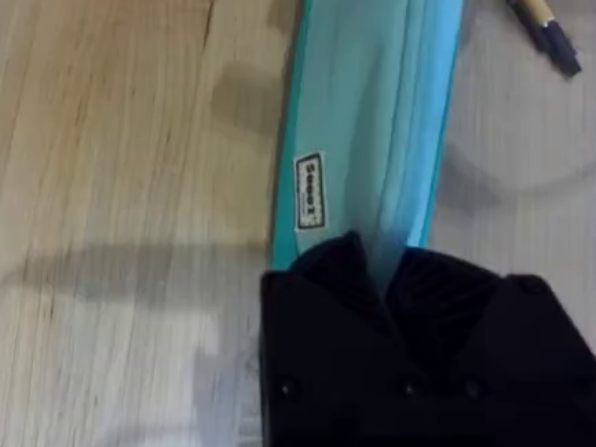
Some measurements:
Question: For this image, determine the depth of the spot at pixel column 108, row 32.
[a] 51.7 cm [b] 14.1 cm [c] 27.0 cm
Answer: [c] 27.0 cm

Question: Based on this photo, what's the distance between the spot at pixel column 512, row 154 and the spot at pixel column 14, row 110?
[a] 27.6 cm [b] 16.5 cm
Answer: [a] 27.6 cm

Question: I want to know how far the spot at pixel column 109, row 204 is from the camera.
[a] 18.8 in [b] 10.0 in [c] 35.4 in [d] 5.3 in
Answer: [b] 10.0 in

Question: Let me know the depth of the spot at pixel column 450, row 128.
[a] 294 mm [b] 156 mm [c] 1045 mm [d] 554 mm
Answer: [a] 294 mm

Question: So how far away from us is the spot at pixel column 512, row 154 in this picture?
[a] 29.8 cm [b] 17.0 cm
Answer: [a] 29.8 cm

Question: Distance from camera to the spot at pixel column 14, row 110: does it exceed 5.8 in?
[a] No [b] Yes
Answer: [b] Yes

